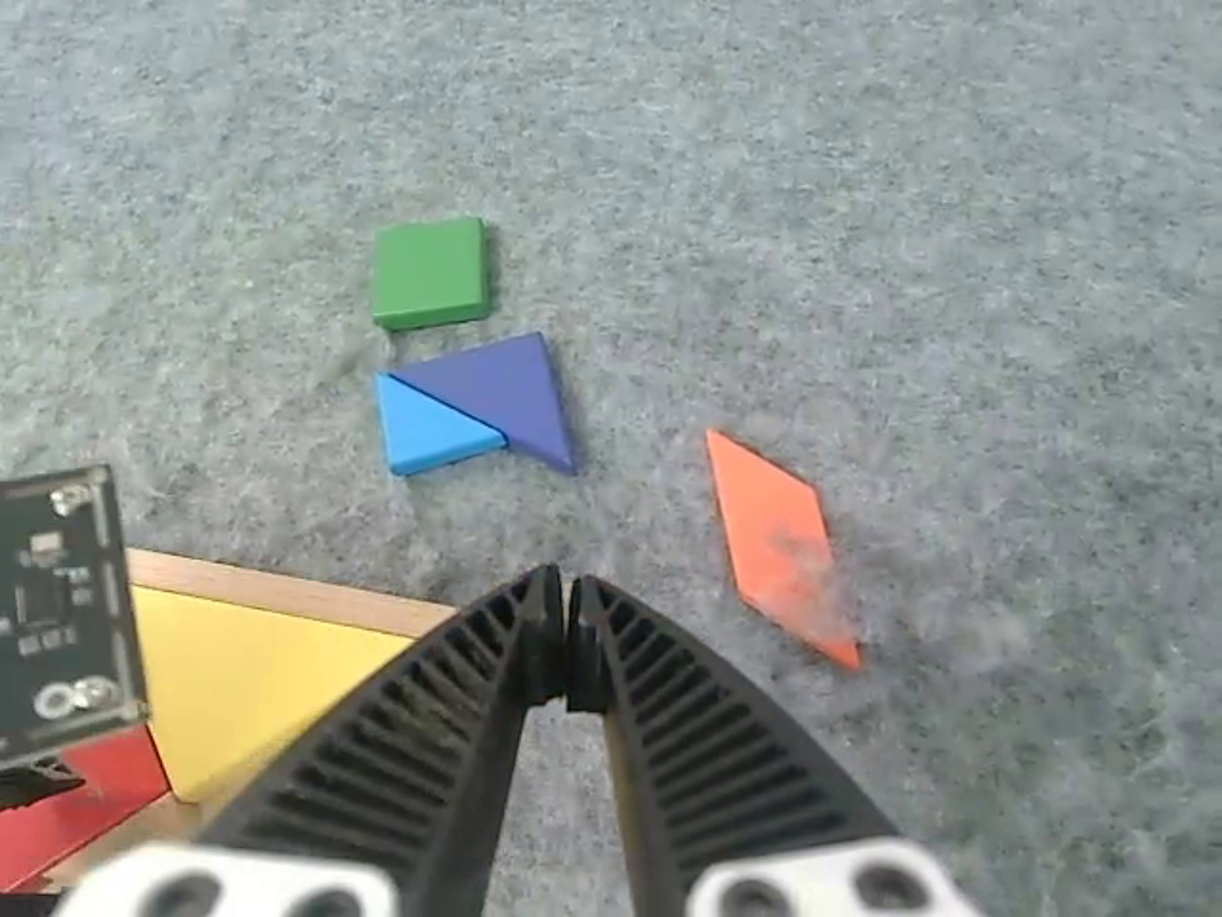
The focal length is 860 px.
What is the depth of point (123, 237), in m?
0.309
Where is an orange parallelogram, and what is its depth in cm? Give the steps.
Location: (774, 539)
Edges: (731, 563), (829, 537)
Apparent span = sqrt((829 - 731)^2 + (563 - 537)^2) = 101 px
Real span: about 2.7 cm
Distance from the camera = focal length * real span / apparent span = 860 * 2.7 / 101 = 23.0 cm
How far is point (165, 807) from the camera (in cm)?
21.1
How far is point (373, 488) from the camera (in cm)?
25.6
